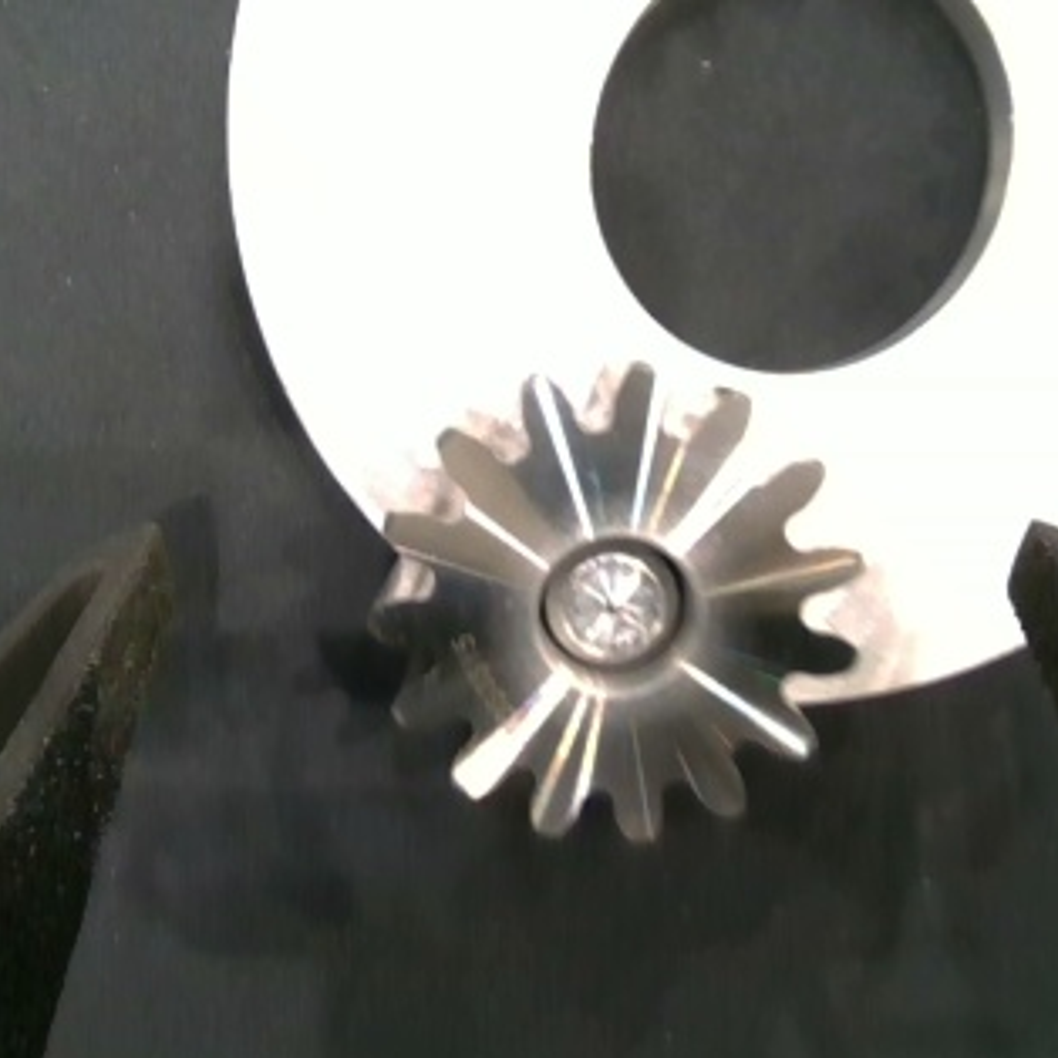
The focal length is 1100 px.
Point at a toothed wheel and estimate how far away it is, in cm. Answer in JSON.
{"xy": [598, 587], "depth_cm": 10.6}
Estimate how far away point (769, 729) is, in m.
0.11
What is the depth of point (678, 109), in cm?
13.1
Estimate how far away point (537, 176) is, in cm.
12.6
